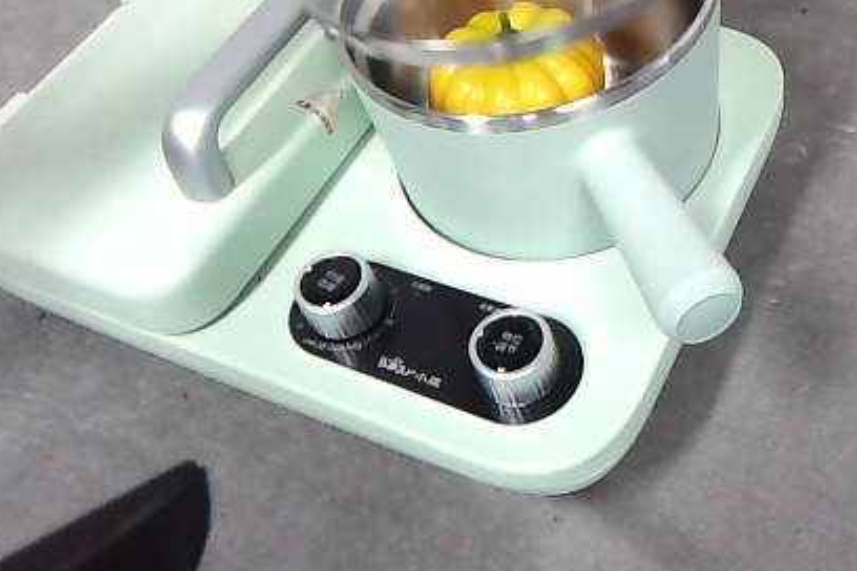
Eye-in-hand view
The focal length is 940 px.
Is the mint-green cylindrical steamer pot seen at (578, 177) most distant from the left or right edge of the photo?
=> Left
After spinning the image a full circle, would the yellow pumpkin lie left or right of centre?
=> Right
